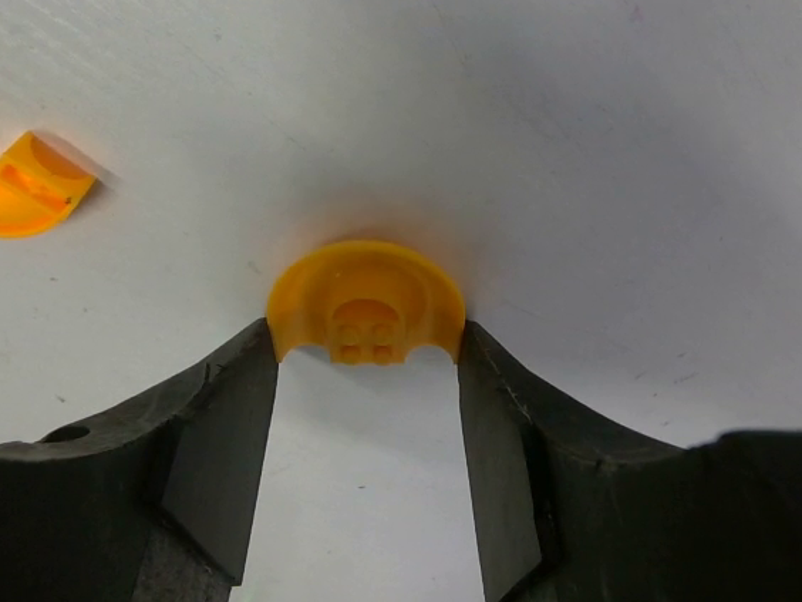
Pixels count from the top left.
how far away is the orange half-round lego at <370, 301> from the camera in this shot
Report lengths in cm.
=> 13.3 centimeters.
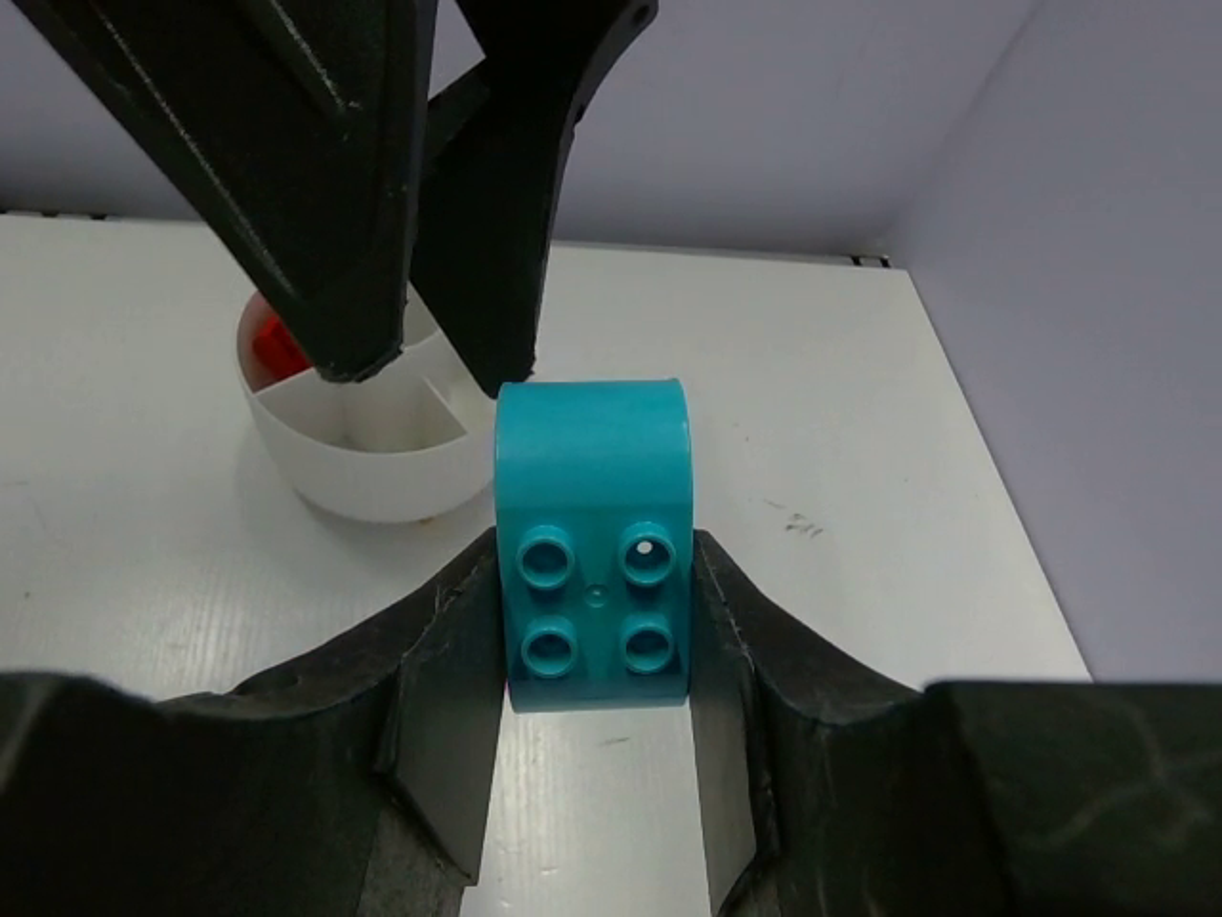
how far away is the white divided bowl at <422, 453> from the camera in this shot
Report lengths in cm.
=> 35.6 centimeters.
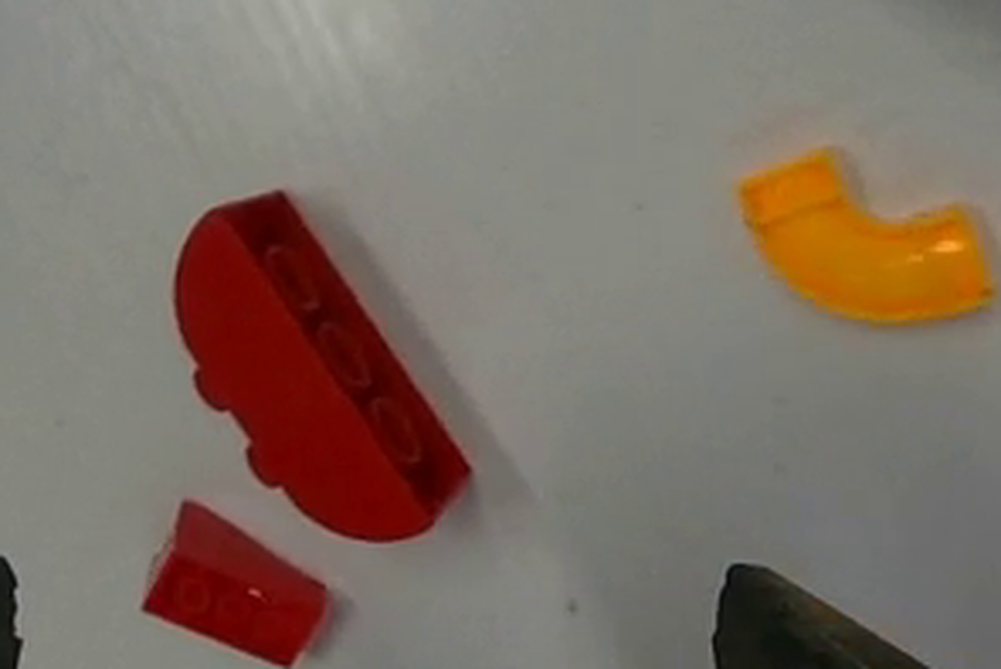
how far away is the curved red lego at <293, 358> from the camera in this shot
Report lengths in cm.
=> 21.9 centimeters.
